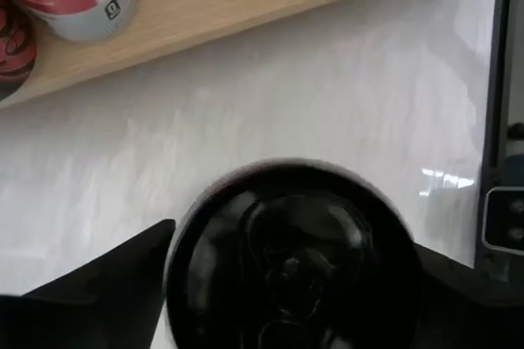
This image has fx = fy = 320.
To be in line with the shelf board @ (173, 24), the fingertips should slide 4.3 centimeters to the left.
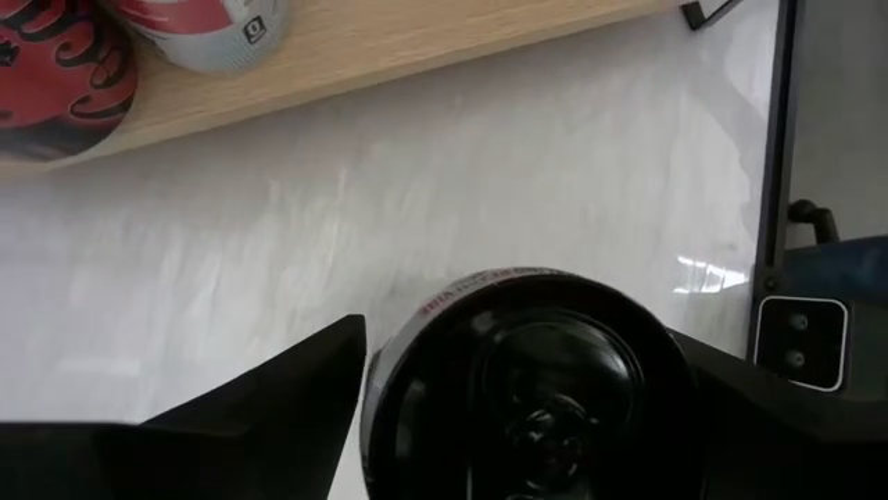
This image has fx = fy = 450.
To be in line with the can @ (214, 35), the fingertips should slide 8.7 centimeters to the left.
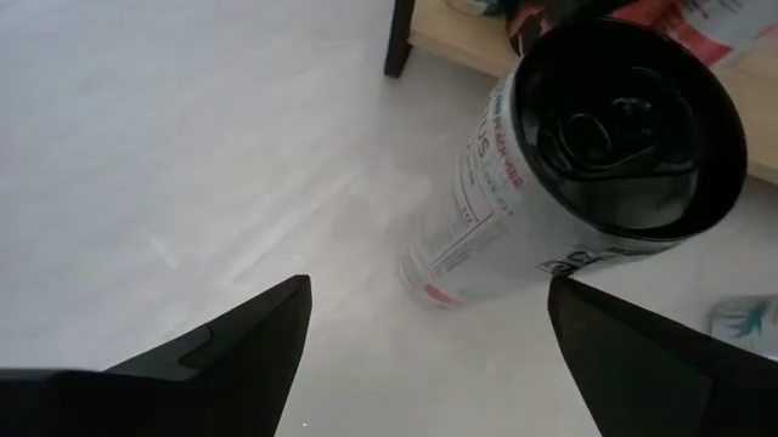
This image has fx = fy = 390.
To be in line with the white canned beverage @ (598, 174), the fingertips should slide 3.8 centimeters to the right.
